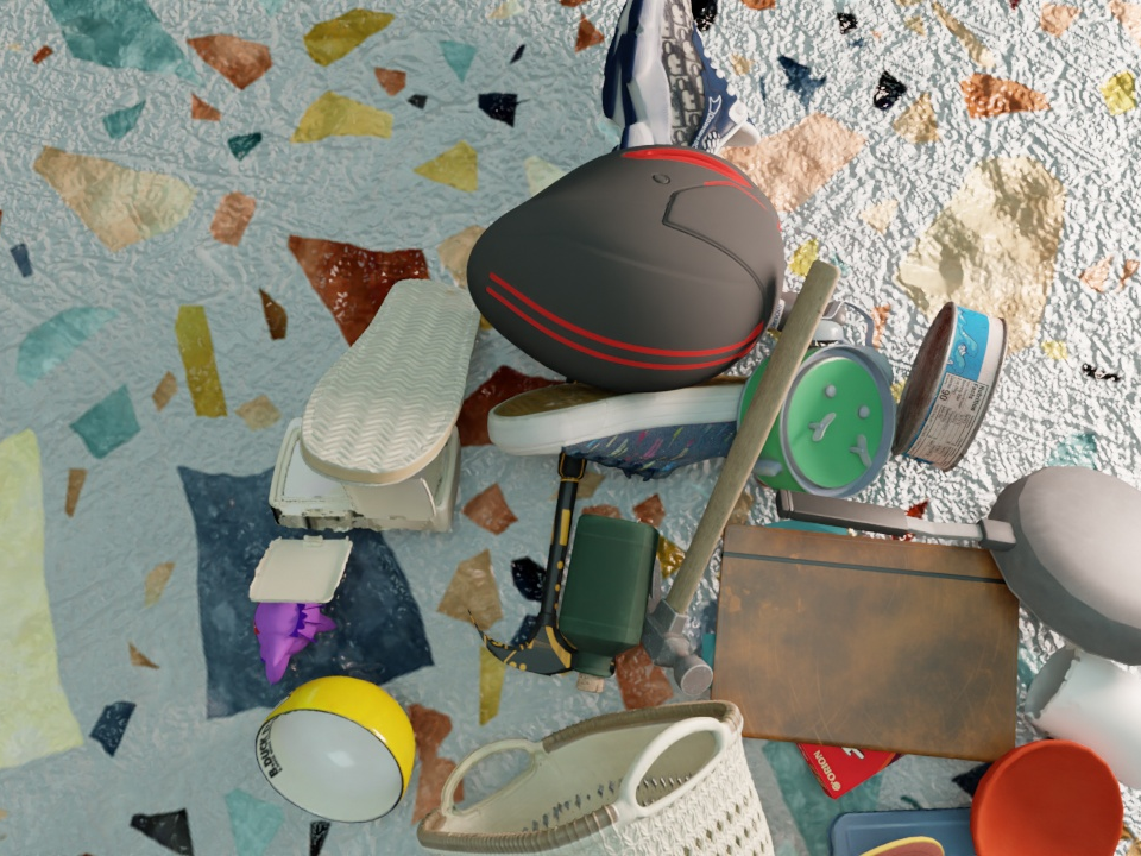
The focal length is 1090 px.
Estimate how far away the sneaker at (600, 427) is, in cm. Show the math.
Edges: (488, 436), (737, 425)
True size across the view ≈ 19.8 cm
Size in the image = √((737 − 488)² + (436 − 425)²) = 249 px
Distance from the camera = focal length × true size ÷ size in the image = 1090 × 19.8 ÷ 249 = 86.7 cm
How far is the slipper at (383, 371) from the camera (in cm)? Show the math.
Edges: (441, 281), (341, 480)
True size across the view ≈ 17.2 cm
Size in the image = √((441 − 341)² + (480 − 281)²) = 223 px
Distance from the camera = focal length × true size ÷ size in the image = 1090 × 17.2 ÷ 223 = 84.1 cm
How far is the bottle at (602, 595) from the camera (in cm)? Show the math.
Edges: (621, 518), (591, 676)
True size across the view ≈ 12.3 cm
Size in the image = √((621 − 591)² + (676 − 518)²) = 161 px
Distance from the camera = focal length × true size ÷ size in the image = 1090 × 12.3 ÷ 161 = 83.3 cm
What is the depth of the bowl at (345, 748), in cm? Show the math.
Edges: (256, 748), (415, 748)
True size across the view ≈ 12.1 cm
Size in the image = 415 − 256 = 159 px
Distance from the camera = focal length × true size ÷ size in the image = 1090 × 12.1 ÷ 159 = 82.9 cm
